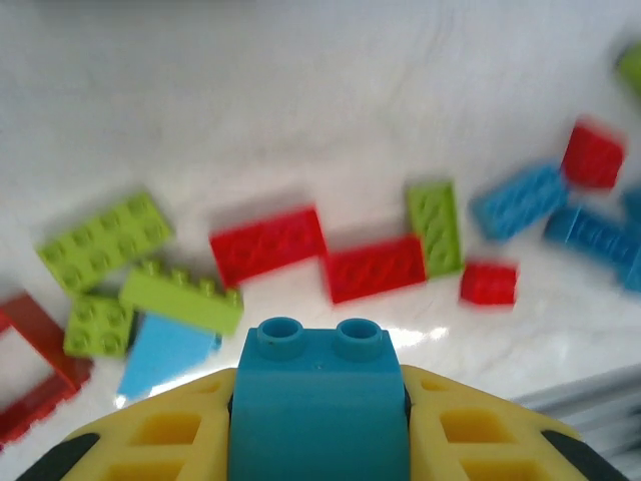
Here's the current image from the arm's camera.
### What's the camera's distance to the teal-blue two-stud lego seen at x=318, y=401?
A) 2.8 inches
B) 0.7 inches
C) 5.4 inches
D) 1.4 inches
A)

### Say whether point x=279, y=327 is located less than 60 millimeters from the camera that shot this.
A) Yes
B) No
B)

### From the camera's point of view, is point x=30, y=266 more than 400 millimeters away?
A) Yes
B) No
B)

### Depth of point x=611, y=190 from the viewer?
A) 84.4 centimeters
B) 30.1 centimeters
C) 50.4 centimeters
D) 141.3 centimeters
B)

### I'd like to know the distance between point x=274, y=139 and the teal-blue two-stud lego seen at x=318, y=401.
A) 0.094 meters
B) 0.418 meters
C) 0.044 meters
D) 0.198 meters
D)

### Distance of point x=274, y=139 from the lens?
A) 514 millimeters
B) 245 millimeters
B)

